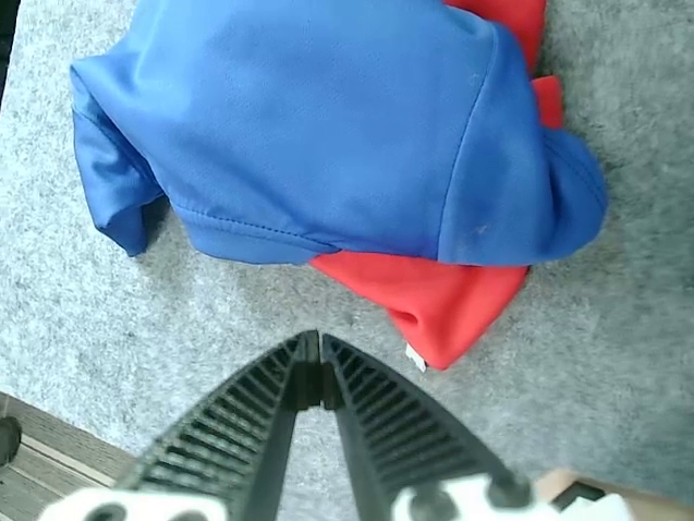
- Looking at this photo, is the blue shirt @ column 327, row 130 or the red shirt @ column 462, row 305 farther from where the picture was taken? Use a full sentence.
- When the blue shirt @ column 327, row 130 and the red shirt @ column 462, row 305 are compared by camera distance, the farther is the red shirt.
